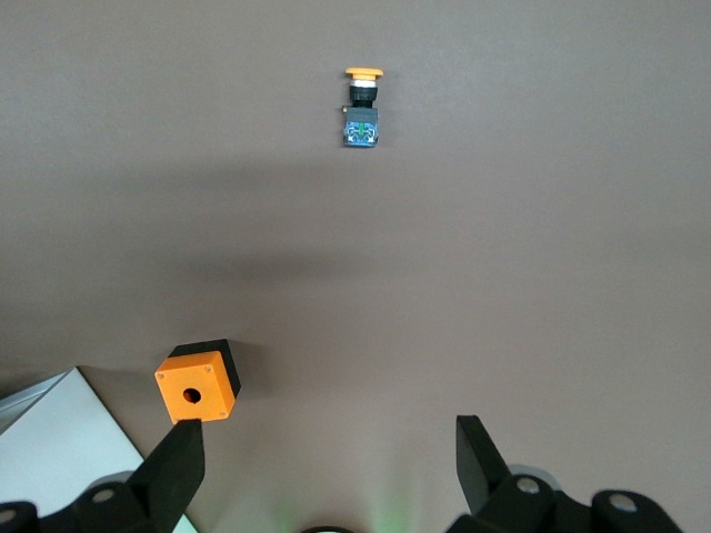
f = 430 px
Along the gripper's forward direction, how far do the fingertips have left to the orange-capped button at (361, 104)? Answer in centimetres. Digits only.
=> 30.4
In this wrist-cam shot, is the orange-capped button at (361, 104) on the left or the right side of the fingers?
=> right
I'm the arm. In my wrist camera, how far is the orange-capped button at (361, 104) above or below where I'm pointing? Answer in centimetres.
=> up: 19.5
